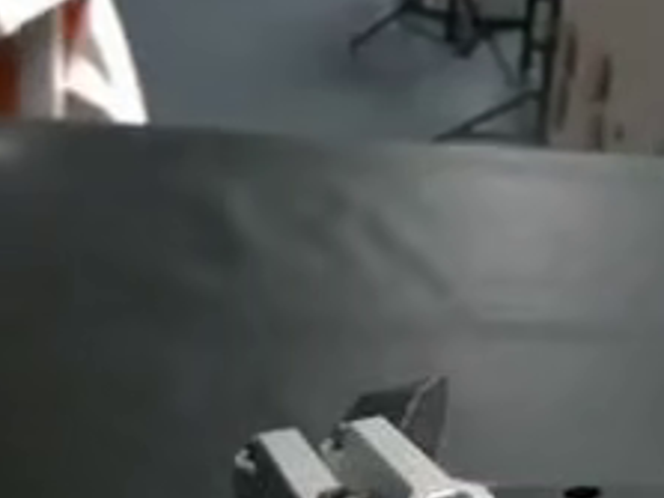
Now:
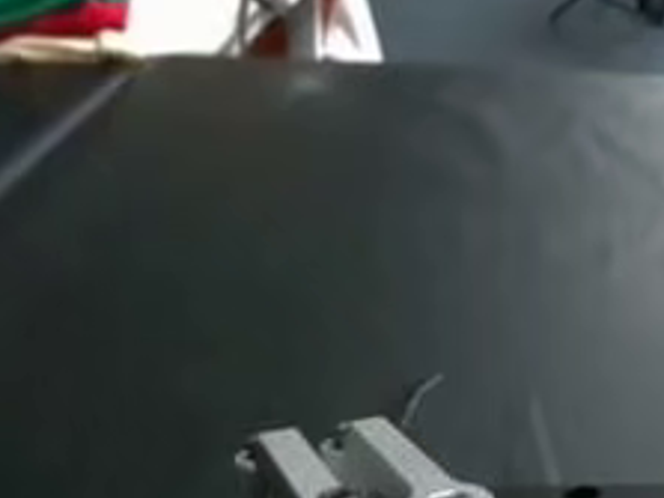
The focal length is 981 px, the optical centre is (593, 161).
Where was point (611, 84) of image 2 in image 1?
[397, 157]
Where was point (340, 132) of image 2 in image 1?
[24, 221]
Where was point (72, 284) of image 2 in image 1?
out of view
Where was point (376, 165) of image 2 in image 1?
[66, 271]
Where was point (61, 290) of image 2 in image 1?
out of view
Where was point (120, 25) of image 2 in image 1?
out of view
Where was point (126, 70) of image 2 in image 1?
out of view
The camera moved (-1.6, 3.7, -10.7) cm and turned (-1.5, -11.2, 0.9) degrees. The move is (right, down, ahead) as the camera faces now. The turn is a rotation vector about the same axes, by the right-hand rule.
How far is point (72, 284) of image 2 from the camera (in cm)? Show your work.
In image 1: out of view, so can't triangulate
Depth: about 44.3 cm
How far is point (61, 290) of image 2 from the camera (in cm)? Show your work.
In image 1: out of view, so can't triangulate
Depth: about 44.0 cm
